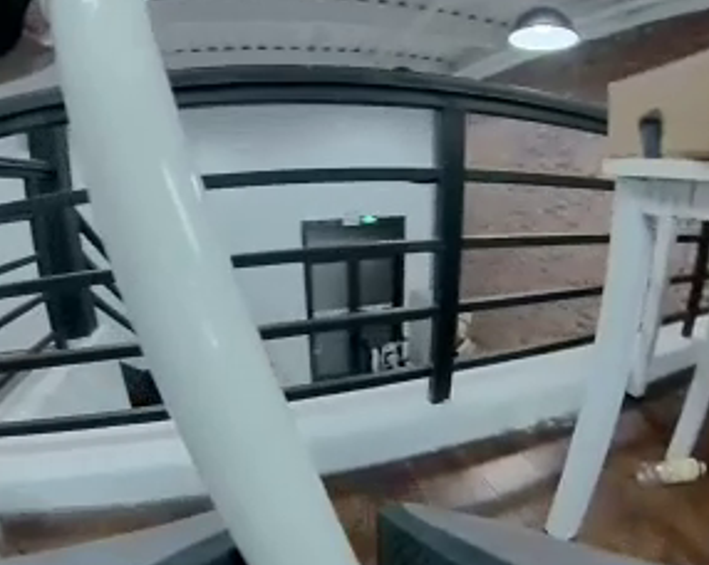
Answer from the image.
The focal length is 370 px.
Give me the range from the camera to the spot at pixel (611, 415). The spot at pixel (611, 415) has a depth from the camera of 56 centimeters.
What is the depth value of the spot at pixel (655, 380)? The spot at pixel (655, 380) is at a depth of 125 centimeters.
What is the true 3D distance from the spot at pixel (494, 63) to the spot at pixel (611, 415)? The spot at pixel (611, 415) lies at a distance from the spot at pixel (494, 63) of about 530 centimeters.
Is the spot at pixel (524, 38) or is the spot at pixel (554, 380) the farther one from the camera? Ranking the spot at pixel (524, 38) and the spot at pixel (554, 380) by depth, the farther comes out as the spot at pixel (524, 38).
Between the spot at pixel (360, 127) and the spot at pixel (494, 63), which is further from where the shot was taken? Of the pair the spot at pixel (494, 63) and the spot at pixel (360, 127), the one farther out is the spot at pixel (360, 127).
